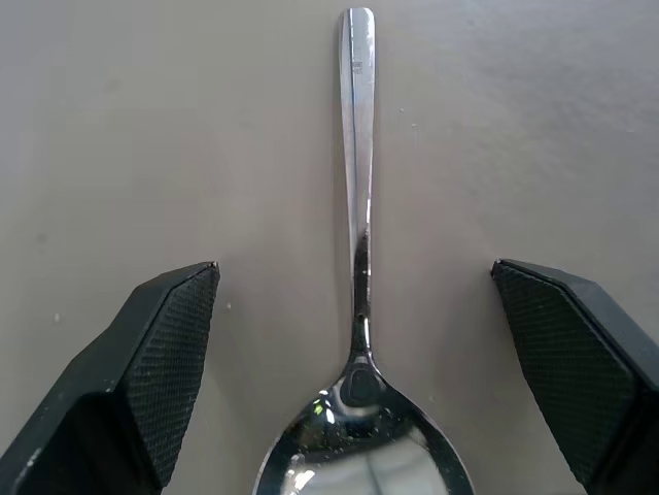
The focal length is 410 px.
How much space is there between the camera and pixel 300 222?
10.9cm

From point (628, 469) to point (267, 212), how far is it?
9.0 centimetres

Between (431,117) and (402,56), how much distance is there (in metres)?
0.022

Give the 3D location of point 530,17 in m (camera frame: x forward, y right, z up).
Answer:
(0.118, 0.059, 0.069)

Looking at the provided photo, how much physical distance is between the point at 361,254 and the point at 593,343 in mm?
54

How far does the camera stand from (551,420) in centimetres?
7.8

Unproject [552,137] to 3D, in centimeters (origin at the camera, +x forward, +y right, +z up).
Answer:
(11.1, 6.1, 3.1)

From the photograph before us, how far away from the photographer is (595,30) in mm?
114

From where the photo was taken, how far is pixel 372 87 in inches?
4.42

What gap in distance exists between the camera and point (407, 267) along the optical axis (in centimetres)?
10.4

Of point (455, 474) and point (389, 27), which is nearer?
point (455, 474)

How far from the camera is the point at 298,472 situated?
88 millimetres

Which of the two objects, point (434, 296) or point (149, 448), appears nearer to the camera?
point (149, 448)

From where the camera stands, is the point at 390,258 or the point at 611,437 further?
the point at 390,258

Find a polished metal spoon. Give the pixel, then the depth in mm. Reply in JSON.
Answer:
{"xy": [357, 206], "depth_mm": 105}

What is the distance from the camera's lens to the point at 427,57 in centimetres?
11.7

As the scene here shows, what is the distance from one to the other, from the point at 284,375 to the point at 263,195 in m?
0.048

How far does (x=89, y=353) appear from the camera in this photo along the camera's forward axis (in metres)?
0.061
